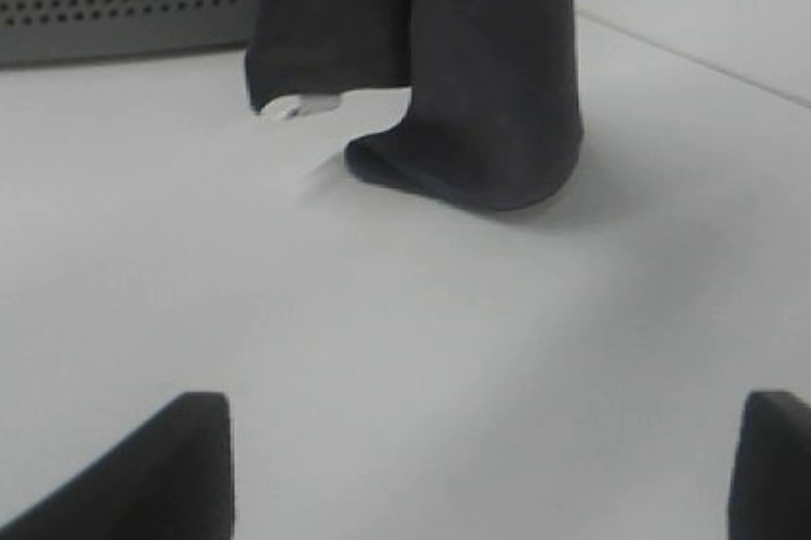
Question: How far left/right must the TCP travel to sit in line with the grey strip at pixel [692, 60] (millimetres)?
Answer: Right 111 mm

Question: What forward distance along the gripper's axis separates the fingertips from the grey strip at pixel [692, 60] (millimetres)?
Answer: 362 mm

